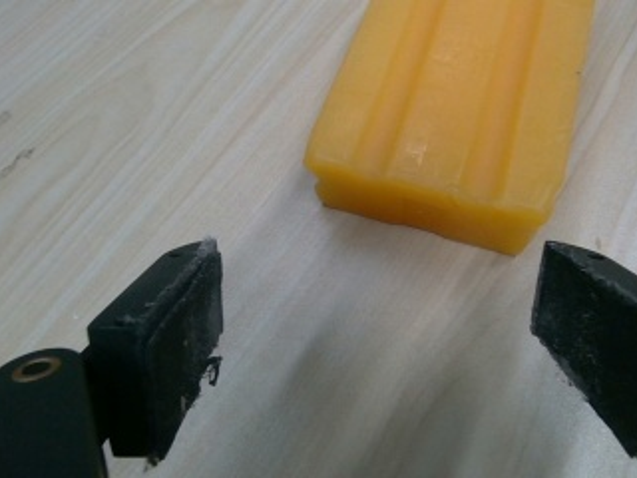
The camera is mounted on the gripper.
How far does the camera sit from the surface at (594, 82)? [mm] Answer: 155 mm
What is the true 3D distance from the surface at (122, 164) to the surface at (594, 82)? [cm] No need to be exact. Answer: 18 cm
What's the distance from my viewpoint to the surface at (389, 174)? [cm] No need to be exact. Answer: 12 cm
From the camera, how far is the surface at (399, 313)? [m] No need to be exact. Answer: 0.14 m
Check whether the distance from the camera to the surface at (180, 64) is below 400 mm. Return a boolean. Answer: true
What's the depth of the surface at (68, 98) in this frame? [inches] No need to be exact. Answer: 8 in
